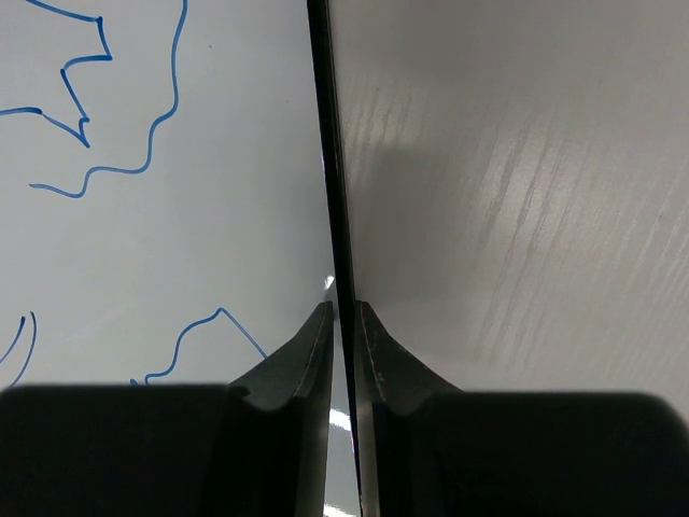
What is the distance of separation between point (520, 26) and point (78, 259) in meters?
0.182

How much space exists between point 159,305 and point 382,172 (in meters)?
0.107

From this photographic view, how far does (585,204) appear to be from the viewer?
0.129 meters

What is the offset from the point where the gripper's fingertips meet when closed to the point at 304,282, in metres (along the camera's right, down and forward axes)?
(-0.014, -0.011, 0.008)

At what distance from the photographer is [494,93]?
0.124 meters

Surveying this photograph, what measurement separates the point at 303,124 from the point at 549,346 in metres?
0.114

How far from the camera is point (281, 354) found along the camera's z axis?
0.097 metres

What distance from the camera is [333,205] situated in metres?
0.146

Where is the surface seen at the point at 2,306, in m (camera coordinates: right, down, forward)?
(-0.157, 0.019, 0.190)

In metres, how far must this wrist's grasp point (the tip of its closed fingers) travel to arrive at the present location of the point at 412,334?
0.028

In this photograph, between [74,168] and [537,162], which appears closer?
[537,162]

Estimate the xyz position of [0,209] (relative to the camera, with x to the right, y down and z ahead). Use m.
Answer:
(-0.143, -0.023, 0.172)

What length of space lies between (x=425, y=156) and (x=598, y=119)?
5.0 centimetres

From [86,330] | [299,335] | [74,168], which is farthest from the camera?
[86,330]

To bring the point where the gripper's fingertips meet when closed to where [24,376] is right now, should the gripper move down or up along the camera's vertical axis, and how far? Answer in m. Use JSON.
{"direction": "down", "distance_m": 0.037}

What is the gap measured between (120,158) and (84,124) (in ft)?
0.057

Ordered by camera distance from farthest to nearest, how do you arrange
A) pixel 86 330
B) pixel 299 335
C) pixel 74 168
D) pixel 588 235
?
pixel 86 330, pixel 74 168, pixel 588 235, pixel 299 335

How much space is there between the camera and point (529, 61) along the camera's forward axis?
4.73 inches

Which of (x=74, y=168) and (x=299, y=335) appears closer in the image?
(x=299, y=335)

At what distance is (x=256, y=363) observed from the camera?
0.568 feet

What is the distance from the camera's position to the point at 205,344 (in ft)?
0.575

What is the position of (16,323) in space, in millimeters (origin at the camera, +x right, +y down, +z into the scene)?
(-152, 27, 192)

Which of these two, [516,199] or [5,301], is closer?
[516,199]

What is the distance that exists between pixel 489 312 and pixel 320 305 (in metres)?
0.059

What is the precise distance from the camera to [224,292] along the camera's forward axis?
165 millimetres

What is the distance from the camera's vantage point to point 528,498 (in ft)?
0.098

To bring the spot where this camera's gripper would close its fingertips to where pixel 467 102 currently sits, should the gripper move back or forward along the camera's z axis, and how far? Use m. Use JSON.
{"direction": "back", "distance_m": 0.023}
